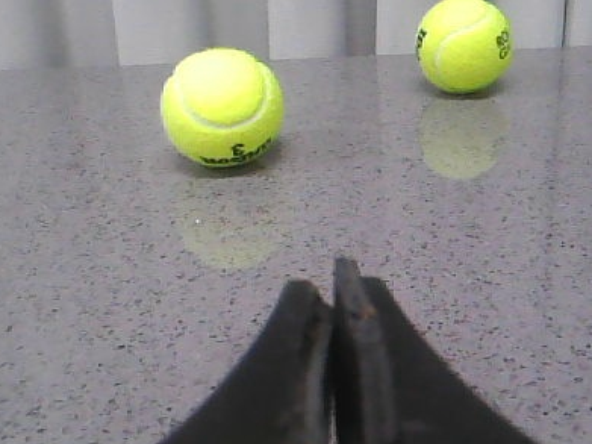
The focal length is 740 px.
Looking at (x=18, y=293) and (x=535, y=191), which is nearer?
(x=18, y=293)

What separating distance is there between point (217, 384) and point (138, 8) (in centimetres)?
47.4

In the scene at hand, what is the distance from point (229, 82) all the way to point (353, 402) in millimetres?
315

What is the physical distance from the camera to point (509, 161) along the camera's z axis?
40.7 cm

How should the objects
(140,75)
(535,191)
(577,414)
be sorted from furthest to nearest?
(140,75)
(535,191)
(577,414)

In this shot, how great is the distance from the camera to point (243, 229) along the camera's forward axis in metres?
0.359

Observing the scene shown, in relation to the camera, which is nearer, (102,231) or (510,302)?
(510,302)

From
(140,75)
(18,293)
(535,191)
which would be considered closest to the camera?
(18,293)

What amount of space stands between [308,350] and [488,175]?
315 millimetres

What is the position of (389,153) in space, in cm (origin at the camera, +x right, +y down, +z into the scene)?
(5.5, -4.0, 43.1)

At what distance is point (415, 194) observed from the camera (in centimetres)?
37.9

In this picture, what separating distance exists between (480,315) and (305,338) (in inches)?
7.51

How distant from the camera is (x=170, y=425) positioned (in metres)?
0.239

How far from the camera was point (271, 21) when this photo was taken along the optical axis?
0.640 m

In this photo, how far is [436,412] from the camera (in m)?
0.079

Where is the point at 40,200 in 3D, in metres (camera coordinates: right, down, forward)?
(-0.139, -0.012, 0.413)

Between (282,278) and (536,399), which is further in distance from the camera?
(282,278)

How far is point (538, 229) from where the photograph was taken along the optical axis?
333 millimetres

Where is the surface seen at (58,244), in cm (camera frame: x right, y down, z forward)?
(-11.3, 1.0, 36.4)

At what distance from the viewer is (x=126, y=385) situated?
26.1 centimetres

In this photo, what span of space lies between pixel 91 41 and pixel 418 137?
358 mm

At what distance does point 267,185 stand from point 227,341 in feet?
0.467

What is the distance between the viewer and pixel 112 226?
376 millimetres
